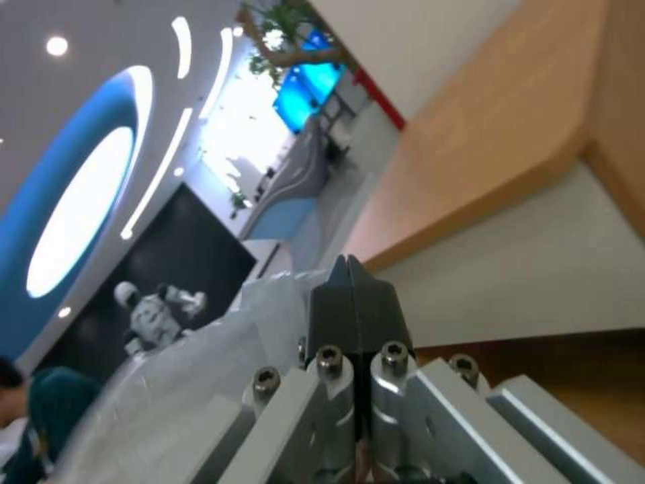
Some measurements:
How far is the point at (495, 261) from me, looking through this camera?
33.6 centimeters.
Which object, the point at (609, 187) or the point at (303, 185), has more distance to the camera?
The point at (303, 185).
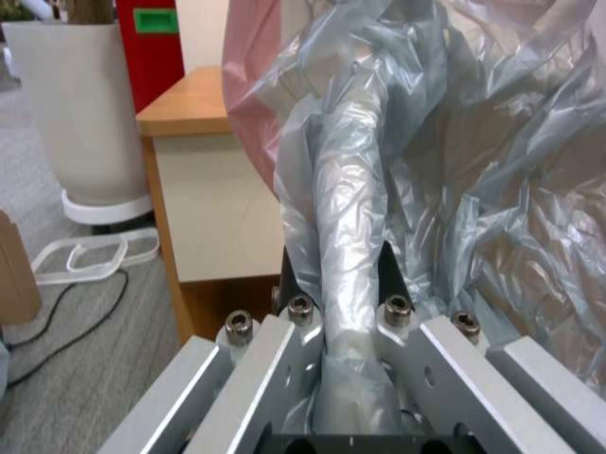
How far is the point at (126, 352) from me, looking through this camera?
68.3 centimeters.
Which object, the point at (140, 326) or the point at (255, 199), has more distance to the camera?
The point at (140, 326).
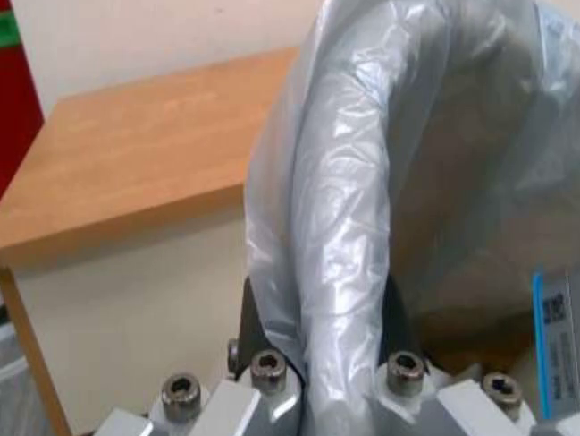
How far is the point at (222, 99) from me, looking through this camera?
48.4 centimeters.
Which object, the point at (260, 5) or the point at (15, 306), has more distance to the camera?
The point at (260, 5).
